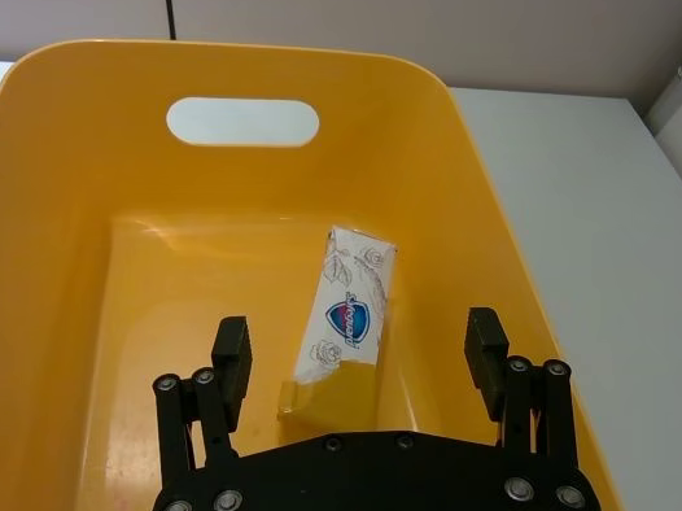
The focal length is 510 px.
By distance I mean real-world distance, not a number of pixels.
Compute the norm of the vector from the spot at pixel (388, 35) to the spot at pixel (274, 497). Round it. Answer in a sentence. The Euclidean distance from the spot at pixel (388, 35) to the spot at pixel (274, 497) measures 35 cm.
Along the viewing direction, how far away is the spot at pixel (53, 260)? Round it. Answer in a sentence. Along the camera's viewing axis, the spot at pixel (53, 260) is 23 cm out.
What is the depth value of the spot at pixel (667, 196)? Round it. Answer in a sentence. The camera sees the spot at pixel (667, 196) at a depth of 40 cm.
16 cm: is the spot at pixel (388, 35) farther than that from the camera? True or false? true
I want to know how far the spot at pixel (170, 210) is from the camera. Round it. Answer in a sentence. From the viewpoint of this photo, the spot at pixel (170, 210) is 31 cm away.
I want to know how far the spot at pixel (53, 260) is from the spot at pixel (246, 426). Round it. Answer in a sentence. The spot at pixel (53, 260) and the spot at pixel (246, 426) are 12 cm apart.
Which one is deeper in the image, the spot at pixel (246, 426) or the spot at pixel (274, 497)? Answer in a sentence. Measured from the camera, the farther of the spot at pixel (274, 497) and the spot at pixel (246, 426) is the spot at pixel (246, 426).
